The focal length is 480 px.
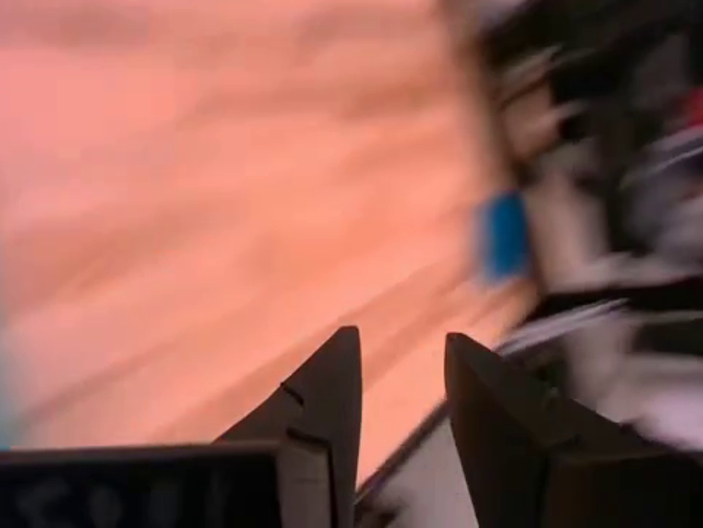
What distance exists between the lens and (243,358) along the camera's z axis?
12.90 inches

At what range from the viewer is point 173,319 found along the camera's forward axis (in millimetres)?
295

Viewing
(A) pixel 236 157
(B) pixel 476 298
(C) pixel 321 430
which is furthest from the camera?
(B) pixel 476 298

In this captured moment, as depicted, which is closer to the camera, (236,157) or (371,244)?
(236,157)

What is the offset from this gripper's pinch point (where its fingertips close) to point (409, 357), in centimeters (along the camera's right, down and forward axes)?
(4.2, 6.9, 34.4)

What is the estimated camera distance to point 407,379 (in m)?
0.449

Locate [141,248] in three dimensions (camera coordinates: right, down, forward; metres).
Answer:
(-0.125, -0.009, 0.285)

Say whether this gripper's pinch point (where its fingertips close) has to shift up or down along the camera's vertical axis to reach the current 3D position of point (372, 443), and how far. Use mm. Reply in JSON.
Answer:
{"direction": "down", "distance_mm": 135}

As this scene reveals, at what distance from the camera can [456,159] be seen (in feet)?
1.782

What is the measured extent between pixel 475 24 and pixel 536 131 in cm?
17.3

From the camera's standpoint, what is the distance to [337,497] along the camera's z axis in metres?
0.071

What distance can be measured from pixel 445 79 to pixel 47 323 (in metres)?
0.464

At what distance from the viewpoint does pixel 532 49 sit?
23.64 inches

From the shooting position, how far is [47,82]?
0.844ft

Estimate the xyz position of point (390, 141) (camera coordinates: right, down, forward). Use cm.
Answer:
(3.8, -11.9, 46.1)

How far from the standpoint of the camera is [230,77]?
339 millimetres

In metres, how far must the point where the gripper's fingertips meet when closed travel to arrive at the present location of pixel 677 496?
0.073

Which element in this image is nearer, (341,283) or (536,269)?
(341,283)

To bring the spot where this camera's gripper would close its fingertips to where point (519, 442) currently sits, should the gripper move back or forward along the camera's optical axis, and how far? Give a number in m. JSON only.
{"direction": "back", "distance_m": 0.043}

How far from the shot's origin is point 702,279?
1.762ft

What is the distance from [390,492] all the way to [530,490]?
1.276ft

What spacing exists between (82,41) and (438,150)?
0.349 m

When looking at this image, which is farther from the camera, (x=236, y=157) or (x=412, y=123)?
(x=412, y=123)

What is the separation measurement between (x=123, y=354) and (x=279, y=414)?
0.789 ft

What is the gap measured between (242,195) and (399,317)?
19.1 cm

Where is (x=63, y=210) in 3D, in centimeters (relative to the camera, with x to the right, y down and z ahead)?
(-15.4, -2.9, 25.8)

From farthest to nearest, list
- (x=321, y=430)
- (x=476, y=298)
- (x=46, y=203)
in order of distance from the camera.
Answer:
(x=476, y=298)
(x=46, y=203)
(x=321, y=430)
